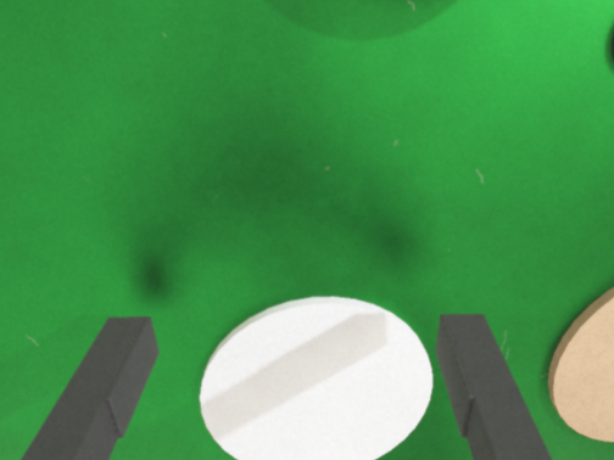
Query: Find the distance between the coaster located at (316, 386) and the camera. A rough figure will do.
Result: Depth: 18cm.
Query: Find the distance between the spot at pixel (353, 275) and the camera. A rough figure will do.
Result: Depth: 17cm.
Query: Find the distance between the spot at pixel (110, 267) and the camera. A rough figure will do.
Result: Depth: 16cm.
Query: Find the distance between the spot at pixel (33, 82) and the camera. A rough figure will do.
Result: Depth: 13cm.
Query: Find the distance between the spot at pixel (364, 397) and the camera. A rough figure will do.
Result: Depth: 19cm.
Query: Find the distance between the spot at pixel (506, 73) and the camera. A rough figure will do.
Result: Depth: 14cm.
